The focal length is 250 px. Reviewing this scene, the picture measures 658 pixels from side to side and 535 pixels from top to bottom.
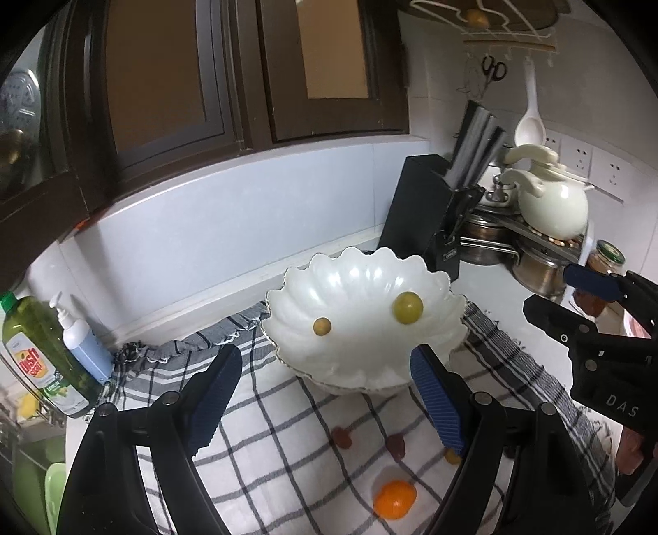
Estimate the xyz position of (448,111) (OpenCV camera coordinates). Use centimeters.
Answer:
(30.1, -41.3, 46.5)

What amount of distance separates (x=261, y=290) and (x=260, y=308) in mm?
33

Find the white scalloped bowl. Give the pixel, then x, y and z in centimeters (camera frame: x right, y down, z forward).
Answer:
(353, 370), at (3.5, 11.8, 31.3)

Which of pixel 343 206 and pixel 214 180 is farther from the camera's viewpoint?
pixel 343 206

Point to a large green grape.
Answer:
(407, 307)

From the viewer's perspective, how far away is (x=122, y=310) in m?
0.327

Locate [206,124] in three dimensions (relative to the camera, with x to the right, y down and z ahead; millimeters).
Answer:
(-232, -301, 383)

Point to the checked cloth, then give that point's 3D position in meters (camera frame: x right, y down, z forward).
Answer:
(263, 428), at (-0.075, 0.178, 0.259)

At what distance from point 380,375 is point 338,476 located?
13.5cm

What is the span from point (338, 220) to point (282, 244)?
0.120m

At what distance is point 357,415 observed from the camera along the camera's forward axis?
0.267 meters

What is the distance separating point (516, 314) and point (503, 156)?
0.299m

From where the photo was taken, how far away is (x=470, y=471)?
0.040 m

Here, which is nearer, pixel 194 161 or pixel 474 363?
pixel 474 363

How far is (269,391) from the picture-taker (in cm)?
30.3

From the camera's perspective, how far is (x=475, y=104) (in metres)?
0.210

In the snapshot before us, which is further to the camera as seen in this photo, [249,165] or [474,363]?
[249,165]

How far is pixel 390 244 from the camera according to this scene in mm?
479

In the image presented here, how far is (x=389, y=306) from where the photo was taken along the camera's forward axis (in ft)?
1.318

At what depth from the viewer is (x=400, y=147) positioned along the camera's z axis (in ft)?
1.526
